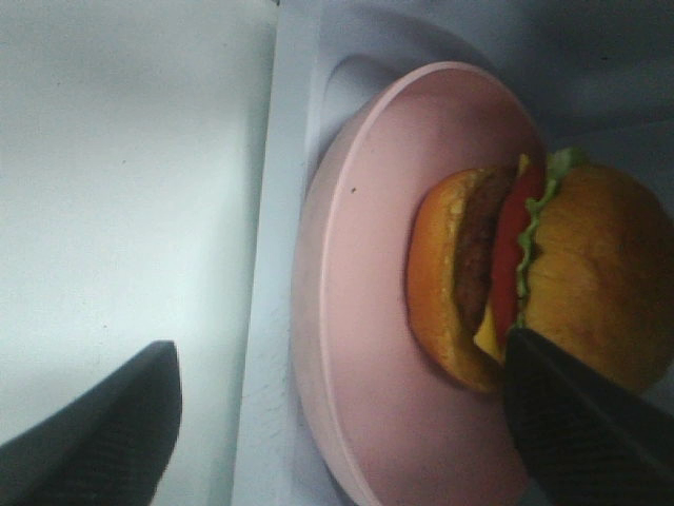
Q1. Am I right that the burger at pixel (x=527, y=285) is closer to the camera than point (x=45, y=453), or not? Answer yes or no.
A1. no

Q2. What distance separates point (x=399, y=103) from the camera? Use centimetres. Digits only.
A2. 23.9

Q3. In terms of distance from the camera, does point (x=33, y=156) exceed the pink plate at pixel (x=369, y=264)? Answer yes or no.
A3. no

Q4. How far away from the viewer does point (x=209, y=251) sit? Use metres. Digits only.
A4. 0.231

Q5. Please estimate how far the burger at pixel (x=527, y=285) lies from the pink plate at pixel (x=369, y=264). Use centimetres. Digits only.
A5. 6.6

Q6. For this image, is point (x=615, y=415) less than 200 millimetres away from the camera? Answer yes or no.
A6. yes

